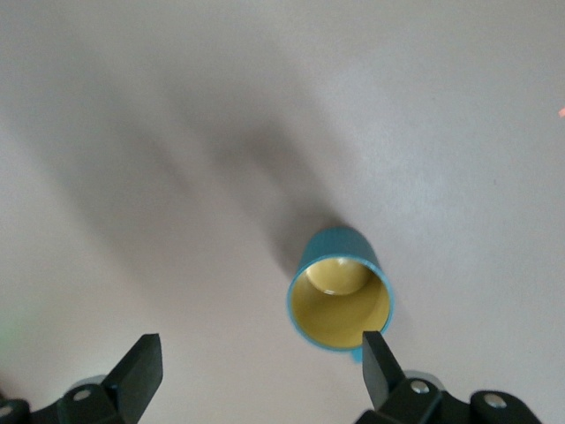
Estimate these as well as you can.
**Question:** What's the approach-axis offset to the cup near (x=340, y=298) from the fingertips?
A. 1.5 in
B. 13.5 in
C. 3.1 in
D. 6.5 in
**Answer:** D

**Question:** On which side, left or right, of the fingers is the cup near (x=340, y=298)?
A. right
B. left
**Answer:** A

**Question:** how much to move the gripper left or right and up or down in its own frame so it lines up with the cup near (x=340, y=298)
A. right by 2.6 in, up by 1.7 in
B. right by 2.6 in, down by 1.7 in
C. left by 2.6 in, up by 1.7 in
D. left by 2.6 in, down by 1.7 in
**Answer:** B

